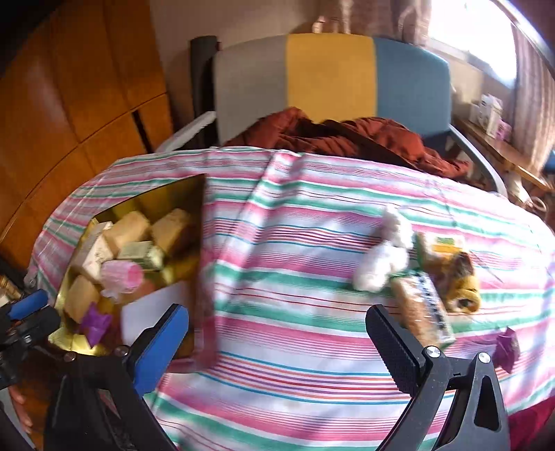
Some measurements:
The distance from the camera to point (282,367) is 176 millimeters.
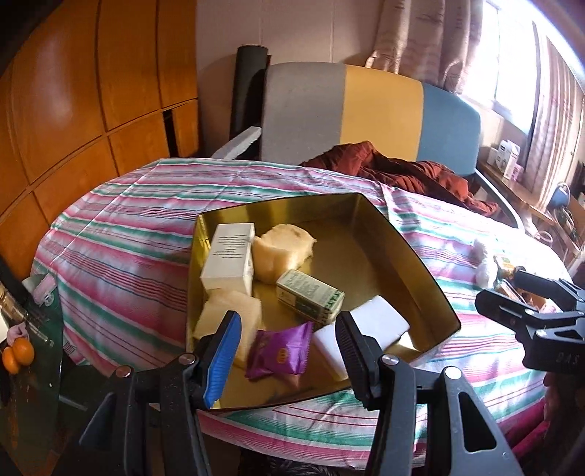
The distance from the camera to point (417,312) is 252 millimeters.
